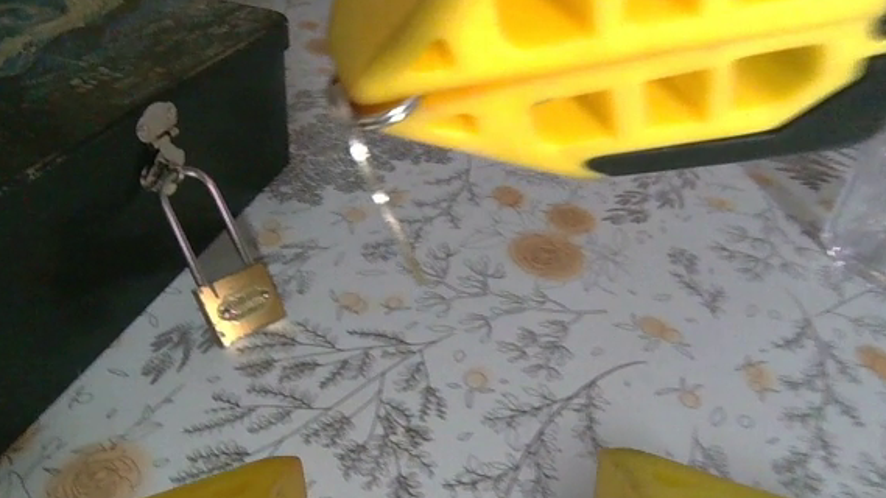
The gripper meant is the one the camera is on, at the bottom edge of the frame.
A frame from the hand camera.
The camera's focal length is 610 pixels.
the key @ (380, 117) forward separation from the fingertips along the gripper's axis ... 0.9cm
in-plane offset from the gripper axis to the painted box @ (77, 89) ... left by 13.8cm and up by 3.1cm
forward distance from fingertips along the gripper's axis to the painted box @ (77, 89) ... 16.1cm
